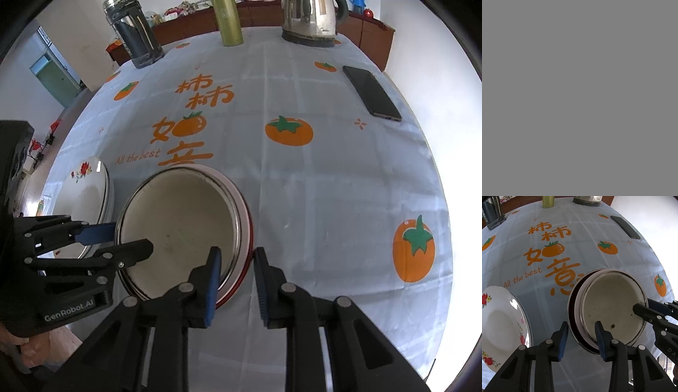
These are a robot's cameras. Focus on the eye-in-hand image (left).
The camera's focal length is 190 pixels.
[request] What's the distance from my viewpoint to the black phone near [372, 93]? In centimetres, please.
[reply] Close to 22.2 cm.
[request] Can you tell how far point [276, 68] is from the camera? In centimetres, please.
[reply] Approximately 28.7 cm.
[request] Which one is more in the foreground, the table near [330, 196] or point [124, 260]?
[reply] Point [124, 260] is nearer.
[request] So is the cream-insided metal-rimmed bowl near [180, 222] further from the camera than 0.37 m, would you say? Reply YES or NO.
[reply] NO
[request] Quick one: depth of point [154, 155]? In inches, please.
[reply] 10.0 in or so.
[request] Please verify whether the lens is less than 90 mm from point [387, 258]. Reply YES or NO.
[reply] NO
